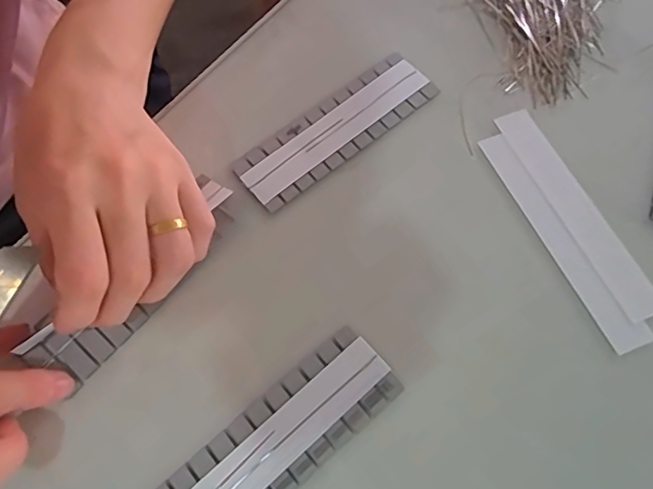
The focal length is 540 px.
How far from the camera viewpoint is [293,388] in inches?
9.72

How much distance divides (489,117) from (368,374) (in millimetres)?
160

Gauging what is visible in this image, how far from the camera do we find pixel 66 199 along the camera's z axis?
209mm

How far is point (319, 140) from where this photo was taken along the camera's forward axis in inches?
11.73

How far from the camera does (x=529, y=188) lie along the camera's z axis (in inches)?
11.54

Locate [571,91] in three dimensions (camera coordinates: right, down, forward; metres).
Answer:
(0.138, -0.087, 0.317)

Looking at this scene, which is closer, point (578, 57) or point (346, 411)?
point (346, 411)

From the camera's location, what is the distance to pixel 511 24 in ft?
1.093

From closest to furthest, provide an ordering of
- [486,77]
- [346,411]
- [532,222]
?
[346,411]
[532,222]
[486,77]

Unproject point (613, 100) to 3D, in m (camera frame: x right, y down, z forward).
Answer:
(0.162, -0.082, 0.319)

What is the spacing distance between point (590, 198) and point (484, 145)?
0.060m

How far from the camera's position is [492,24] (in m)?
0.336

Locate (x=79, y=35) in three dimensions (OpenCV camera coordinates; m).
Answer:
(-0.125, -0.106, 0.258)

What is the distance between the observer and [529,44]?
32.7 centimetres

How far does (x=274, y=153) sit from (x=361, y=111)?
5.6 cm

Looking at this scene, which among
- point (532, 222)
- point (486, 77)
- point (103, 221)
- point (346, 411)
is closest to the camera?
point (103, 221)

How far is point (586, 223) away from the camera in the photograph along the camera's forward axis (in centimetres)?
28.7

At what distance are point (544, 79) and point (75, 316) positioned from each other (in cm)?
28.1

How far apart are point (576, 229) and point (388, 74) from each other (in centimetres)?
13.3

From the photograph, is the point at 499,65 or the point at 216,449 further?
the point at 499,65

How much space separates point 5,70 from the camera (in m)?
0.340

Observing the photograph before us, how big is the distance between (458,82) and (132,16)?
0.615ft
